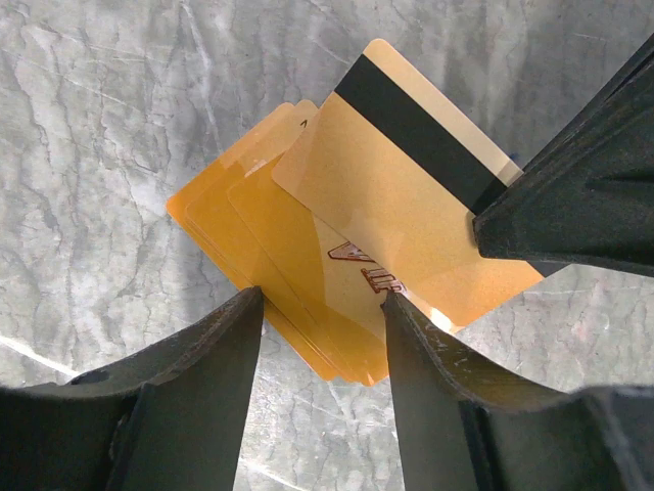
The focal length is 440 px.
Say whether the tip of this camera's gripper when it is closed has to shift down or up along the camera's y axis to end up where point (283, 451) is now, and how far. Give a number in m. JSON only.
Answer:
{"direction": "down", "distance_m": 0.061}

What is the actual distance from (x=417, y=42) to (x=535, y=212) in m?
0.067

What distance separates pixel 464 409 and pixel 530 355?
0.421 feet

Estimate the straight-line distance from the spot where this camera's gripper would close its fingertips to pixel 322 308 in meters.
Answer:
0.004

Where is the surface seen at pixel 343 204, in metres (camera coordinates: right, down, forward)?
(0.005, -0.013, 0.140)

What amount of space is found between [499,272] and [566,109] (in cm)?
6.1

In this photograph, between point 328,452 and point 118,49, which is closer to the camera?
point 118,49

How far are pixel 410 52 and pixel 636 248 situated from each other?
8.7 centimetres

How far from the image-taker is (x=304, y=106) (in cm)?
13.6

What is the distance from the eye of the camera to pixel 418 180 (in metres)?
0.135

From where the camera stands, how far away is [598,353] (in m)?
0.168

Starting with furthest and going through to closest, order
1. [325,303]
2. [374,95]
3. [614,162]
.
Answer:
[325,303] → [374,95] → [614,162]

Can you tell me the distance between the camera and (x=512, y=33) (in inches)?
5.55

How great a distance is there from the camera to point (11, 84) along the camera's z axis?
0.136m

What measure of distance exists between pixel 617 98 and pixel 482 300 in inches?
2.81

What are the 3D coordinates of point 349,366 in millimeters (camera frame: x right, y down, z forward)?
(8, 43, 158)

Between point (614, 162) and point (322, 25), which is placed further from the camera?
point (322, 25)

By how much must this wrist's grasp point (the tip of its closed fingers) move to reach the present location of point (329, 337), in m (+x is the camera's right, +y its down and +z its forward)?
(0.002, 0.014, 0.006)

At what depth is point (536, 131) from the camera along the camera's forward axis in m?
0.148

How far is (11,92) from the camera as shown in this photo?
0.449 ft

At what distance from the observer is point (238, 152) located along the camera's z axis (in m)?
0.140

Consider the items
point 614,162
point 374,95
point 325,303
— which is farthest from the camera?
point 325,303

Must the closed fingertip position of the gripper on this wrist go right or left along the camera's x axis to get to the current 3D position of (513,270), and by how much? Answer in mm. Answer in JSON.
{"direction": "right", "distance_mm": 61}

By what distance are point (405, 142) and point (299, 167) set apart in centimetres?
3.3

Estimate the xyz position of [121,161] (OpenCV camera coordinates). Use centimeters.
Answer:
(-6.6, -2.7, 14.3)

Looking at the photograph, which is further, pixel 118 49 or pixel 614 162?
pixel 118 49

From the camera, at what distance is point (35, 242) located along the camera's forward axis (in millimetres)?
147
